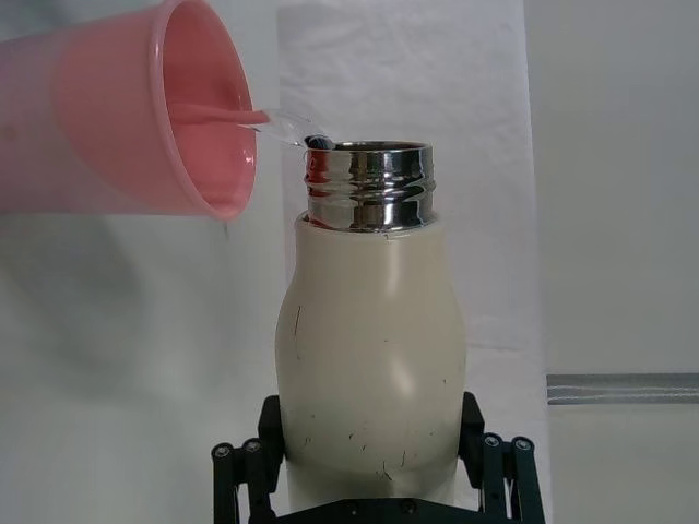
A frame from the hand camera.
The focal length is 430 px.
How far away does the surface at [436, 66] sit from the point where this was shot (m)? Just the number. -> 0.549
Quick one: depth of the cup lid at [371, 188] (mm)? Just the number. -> 124
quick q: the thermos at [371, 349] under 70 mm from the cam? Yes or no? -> No.
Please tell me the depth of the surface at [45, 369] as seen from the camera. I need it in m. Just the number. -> 0.167
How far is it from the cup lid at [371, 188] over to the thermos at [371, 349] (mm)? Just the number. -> 49
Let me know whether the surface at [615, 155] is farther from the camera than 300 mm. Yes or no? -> Yes.
